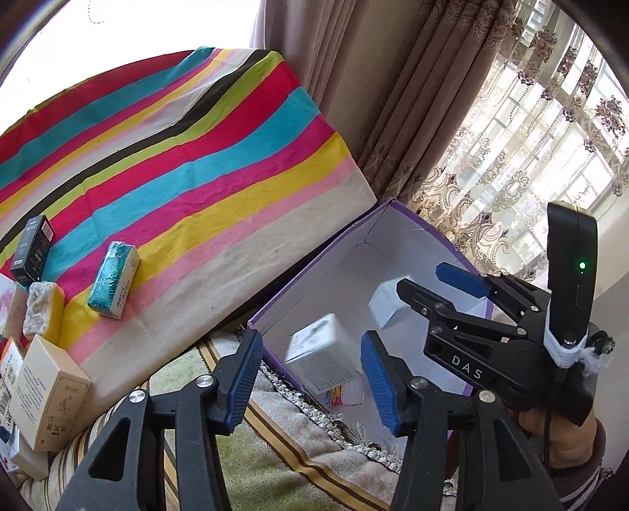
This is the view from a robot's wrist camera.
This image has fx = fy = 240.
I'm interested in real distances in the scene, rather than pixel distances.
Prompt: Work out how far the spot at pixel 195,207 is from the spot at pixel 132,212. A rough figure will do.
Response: About 9 centimetres.

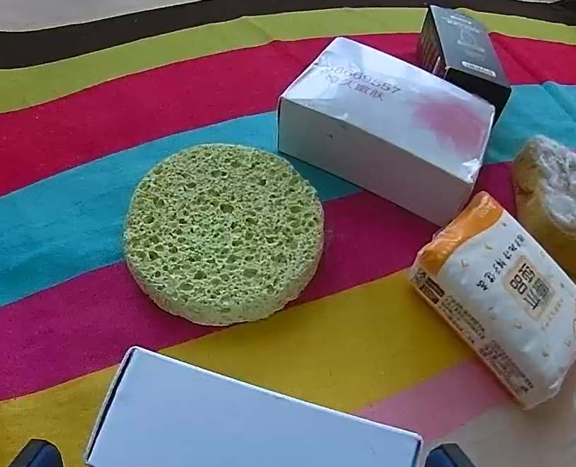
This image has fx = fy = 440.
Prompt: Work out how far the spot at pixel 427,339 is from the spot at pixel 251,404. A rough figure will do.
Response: About 9 centimetres.

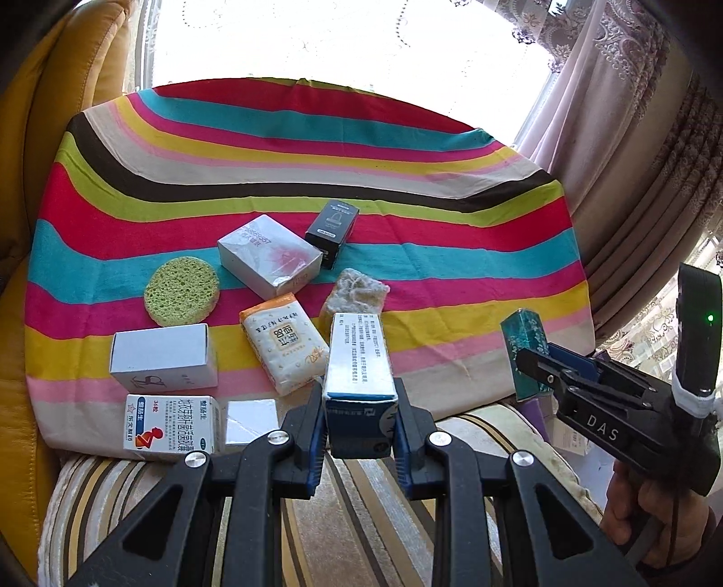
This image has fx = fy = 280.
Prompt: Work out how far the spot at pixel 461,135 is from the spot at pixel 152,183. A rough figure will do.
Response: About 69 centimetres.

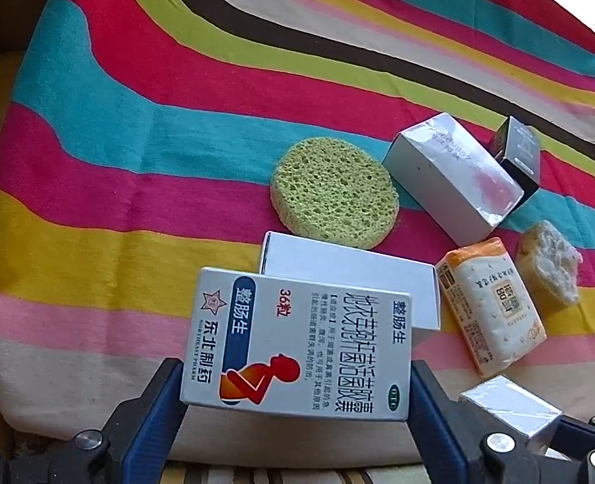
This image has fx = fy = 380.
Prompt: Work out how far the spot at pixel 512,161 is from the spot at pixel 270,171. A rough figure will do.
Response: About 18 centimetres.

